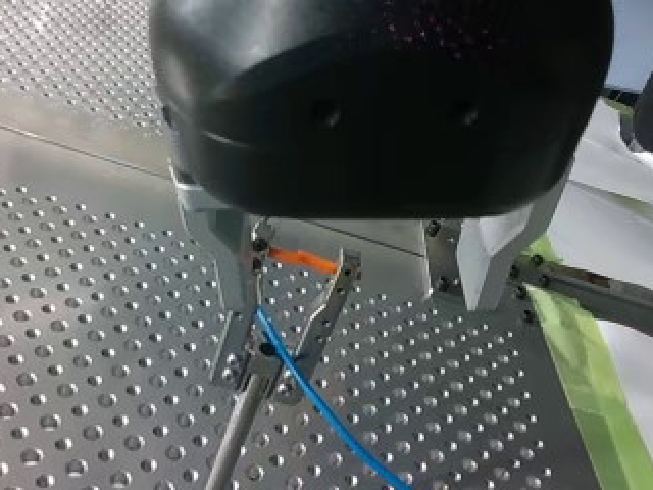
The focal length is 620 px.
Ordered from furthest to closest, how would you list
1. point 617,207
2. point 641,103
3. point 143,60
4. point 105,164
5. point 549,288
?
point 641,103 → point 617,207 → point 143,60 → point 549,288 → point 105,164

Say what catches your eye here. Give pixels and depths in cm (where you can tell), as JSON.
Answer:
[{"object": "upright post", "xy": [237, 435], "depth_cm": 21.7}, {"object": "blue cable", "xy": [329, 415]}]

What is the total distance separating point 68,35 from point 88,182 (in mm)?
264

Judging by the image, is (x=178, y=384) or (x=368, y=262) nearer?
(x=178, y=384)

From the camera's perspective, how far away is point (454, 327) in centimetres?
44.7

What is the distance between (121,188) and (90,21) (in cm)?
31.8

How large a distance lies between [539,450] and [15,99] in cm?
47.2

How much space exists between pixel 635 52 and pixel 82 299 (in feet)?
3.933

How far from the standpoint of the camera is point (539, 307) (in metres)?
0.504

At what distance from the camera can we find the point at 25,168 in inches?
17.24

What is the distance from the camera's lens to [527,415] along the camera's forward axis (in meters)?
0.399

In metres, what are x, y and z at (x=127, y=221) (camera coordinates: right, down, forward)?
(-0.137, -0.016, 0.427)

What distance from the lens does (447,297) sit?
47.3 cm

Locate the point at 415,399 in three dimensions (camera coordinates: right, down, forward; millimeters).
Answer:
(54, 94, 377)

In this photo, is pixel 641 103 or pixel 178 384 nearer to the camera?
pixel 178 384

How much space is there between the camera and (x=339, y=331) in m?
0.409

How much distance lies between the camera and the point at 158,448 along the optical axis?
0.970 ft

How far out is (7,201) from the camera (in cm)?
40.4
